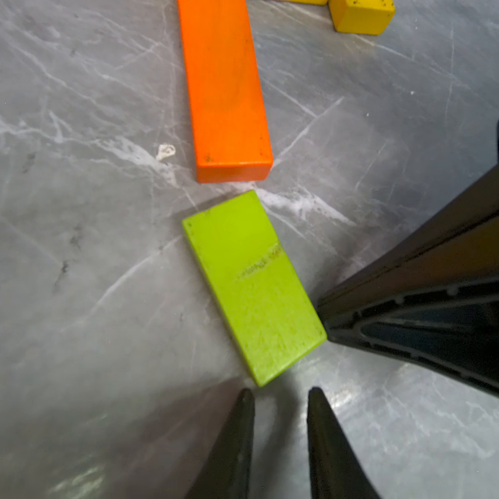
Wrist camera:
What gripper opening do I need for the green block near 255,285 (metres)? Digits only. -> 0.029
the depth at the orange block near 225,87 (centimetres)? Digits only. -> 11.0
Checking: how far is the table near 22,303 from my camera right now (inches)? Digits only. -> 3.5
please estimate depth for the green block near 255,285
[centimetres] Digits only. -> 9.8
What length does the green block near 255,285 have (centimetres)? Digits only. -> 5.8
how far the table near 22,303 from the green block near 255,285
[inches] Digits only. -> 2.9
